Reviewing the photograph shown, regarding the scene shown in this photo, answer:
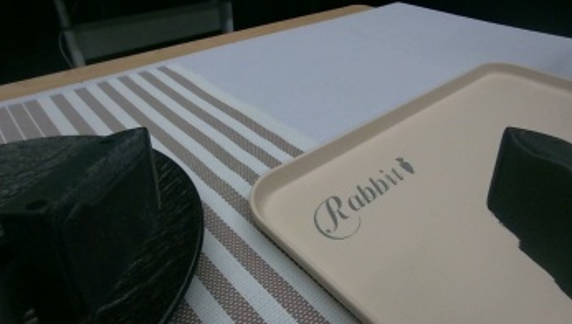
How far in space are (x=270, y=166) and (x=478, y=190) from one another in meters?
0.152

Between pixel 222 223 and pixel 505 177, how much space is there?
174mm

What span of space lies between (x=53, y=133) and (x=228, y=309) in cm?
22.9

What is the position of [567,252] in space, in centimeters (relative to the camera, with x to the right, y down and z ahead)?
(5.5, 1.8, 6.8)

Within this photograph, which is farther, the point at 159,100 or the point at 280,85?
the point at 280,85

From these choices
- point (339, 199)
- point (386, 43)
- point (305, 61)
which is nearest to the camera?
point (339, 199)

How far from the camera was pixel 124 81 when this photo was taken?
15.46 inches

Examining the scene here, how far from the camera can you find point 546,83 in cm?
39.4

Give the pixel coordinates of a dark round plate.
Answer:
(156, 237)

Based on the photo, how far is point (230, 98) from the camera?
367mm

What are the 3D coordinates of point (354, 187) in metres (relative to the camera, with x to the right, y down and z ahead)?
(0.048, 0.018, 0.251)

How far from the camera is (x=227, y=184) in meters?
0.255

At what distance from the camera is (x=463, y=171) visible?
0.270 metres

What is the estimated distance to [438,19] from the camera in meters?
0.659

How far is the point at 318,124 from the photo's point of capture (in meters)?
0.328

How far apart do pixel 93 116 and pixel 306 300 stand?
260mm

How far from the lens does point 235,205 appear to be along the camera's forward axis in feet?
0.782

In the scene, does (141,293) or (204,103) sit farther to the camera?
(204,103)
